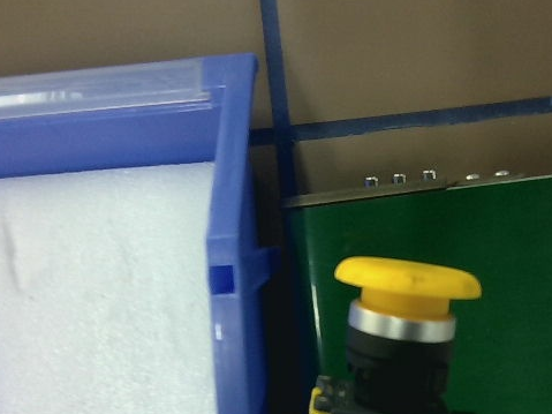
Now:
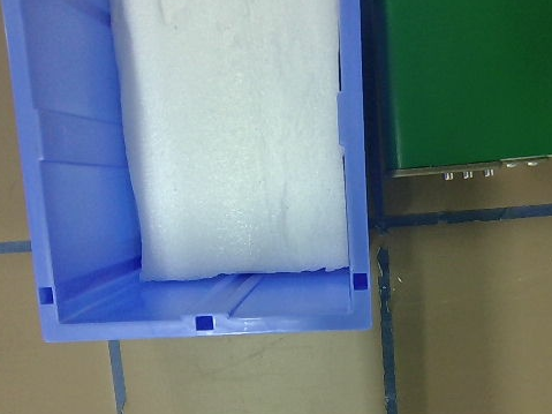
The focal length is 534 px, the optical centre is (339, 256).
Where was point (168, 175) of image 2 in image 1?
out of view
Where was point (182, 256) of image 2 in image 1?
out of view
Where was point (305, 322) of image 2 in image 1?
out of view
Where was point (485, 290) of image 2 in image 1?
out of view
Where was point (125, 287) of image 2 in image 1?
out of view
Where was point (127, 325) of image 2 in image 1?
out of view
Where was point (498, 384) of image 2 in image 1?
out of view
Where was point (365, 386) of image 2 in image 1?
out of view
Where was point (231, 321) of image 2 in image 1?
out of view
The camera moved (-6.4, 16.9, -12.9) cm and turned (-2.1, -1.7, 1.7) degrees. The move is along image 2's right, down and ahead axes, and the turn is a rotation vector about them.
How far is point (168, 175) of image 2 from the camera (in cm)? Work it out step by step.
In image 1: out of view, so can't triangulate
Depth by eye ~ 41.3 cm
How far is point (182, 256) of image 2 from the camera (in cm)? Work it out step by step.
In image 1: out of view, so can't triangulate
Depth by eye ~ 42.1 cm
